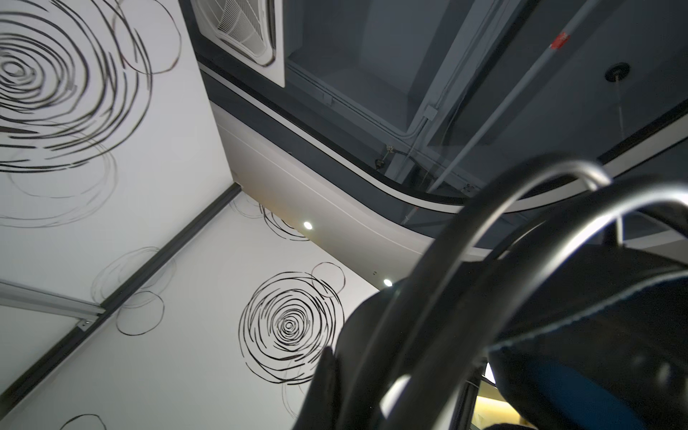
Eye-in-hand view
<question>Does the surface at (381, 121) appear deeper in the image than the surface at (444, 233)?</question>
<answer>Yep.</answer>
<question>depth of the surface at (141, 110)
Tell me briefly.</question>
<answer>Roughly 48.9cm.</answer>
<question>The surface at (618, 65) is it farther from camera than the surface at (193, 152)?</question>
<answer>Yep.</answer>
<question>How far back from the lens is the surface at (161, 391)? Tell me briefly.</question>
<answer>Its depth is about 63.0cm.</answer>
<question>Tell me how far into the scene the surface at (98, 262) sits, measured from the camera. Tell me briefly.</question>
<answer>About 59.3cm.</answer>
